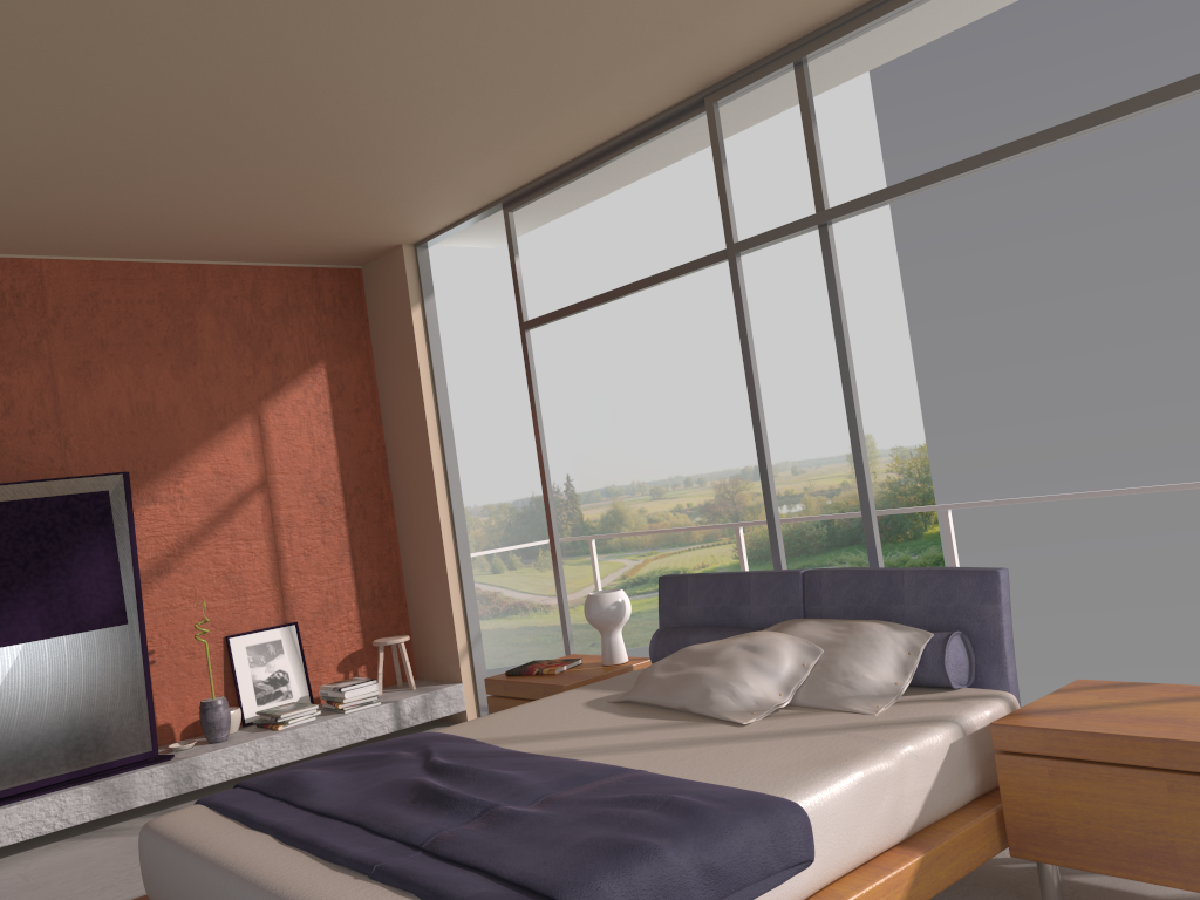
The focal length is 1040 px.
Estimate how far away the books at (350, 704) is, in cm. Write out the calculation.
Edges: (320, 708), (381, 701)
True size ≈ 37.6 cm
Size in pixels = √((381 - 320)² + (708 - 701)²) = 61 px
Distance = focal length × true size / size in pixels = 1040 × 37.6 / 61 = 641.0 cm
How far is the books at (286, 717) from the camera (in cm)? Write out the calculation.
Edges: (261, 722), (319, 712)
True size ≈ 35.1 cm
Size in pixels = √((319 - 261)² + (722 - 712)²) = 59 px
Distance = focal length × true size / size in pixels = 1040 × 35.1 / 59 = 618.7 cm
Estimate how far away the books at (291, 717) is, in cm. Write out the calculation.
Edges: (253, 721), (319, 713)
True size ≈ 39.7 cm
Size in pixels = √((319 - 253)² + (721 - 713)²) = 66 px
Distance = focal length × true size / size in pixels = 1040 × 39.7 / 66 = 625.6 cm
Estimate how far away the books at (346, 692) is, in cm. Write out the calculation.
Edges: (319, 694), (379, 689)
True size ≈ 37.1 cm
Size in pixels = √((379 - 319)² + (694 - 689)²) = 60 px
Distance = focal length × true size / size in pixels = 1040 × 37.1 / 60 = 643.1 cm
